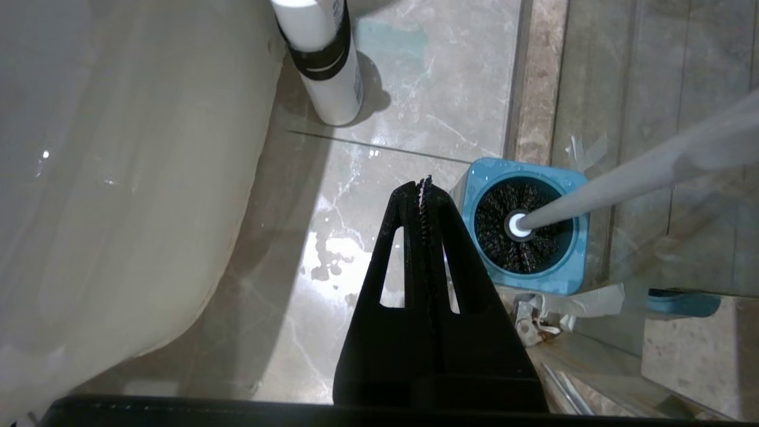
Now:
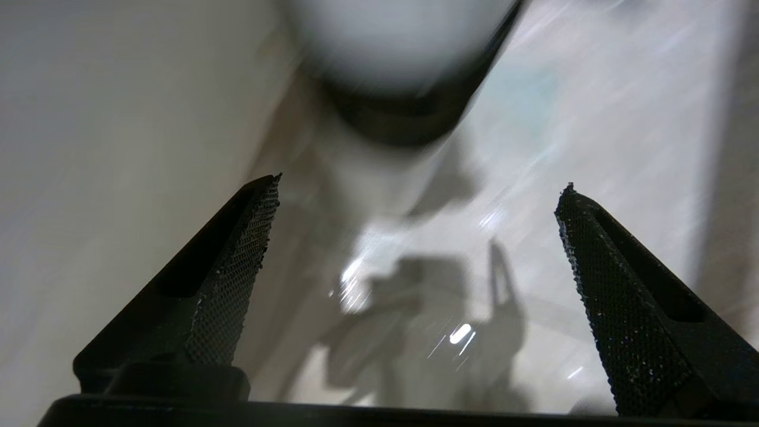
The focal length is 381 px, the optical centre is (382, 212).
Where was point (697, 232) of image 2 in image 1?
[510, 100]
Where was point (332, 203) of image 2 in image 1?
[318, 118]
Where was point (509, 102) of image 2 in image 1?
[403, 49]
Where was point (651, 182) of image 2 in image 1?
[484, 78]
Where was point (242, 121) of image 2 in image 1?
[266, 82]
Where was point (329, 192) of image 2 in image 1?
[315, 113]
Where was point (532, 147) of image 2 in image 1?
[418, 72]
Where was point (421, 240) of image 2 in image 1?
[366, 128]
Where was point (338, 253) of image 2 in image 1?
[325, 142]
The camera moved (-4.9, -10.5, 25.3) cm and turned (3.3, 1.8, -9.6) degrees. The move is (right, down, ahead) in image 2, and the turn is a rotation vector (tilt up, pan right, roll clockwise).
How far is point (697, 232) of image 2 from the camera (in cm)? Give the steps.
Match in image 1: (510, 100)
Lens distortion: small
Corrected for the turn = (510, 100) rotated by (-3.3, -1.8, 9.6) degrees = (510, 146)
Parallax in x = 510 - 697 = -187 px
Pixels from centre = 510 - 382 = 128 px
Depth = (focal length * move right - pixels from centre * move ahead) / parallax = (381 * (-4.9) - 128 * 25.3) / (-187) = (-1866.9 - 3238.4) / (-187) = -5105.3 / (-187) = 27.3 cm
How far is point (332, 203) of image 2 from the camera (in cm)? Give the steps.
Match in image 1: (318, 118)
Lens distortion: small
Corrected for the turn = (318, 118) rotated by (-3.3, -1.8, 9.6) degrees = (321, 130)
Parallax in y = 130 - 203 = -73 px
Pixels from centre = 130 - 212 = -82 px
Depth = (focal length * move down - pixels from centre * move ahead) / parallax = (381 * (-10.5) - (-82) * 25.3) / (-73) = (-4000.5 - (-2074.6)) / (-73) = -1925.9 / (-73) = 26.4 cm
